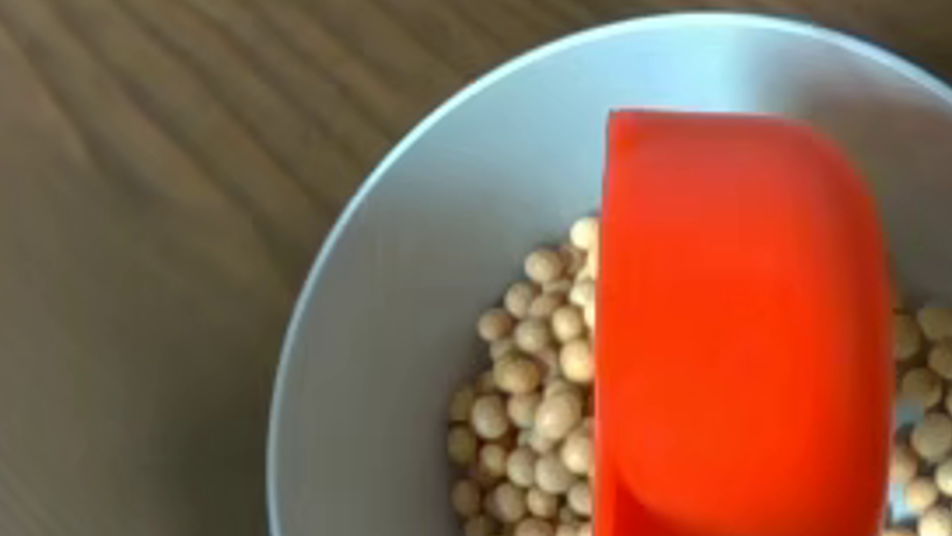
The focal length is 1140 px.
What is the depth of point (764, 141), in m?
0.109
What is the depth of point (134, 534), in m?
0.283
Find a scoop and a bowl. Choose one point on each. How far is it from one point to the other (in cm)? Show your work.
Scoop: pixel (740, 250), depth ≈ 10.0 cm
Bowl: pixel (491, 173), depth ≈ 17.9 cm
Difference across the image ≈ 3.5 cm
Depth difference = 17.9 - 10.0 = 7.9 cm
Total distance = sqrt(difference across the image^2 + depth difference^2) = sqrt(3.5^2 + 7.9^2) = 8.6 cm
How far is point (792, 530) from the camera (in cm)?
9.6
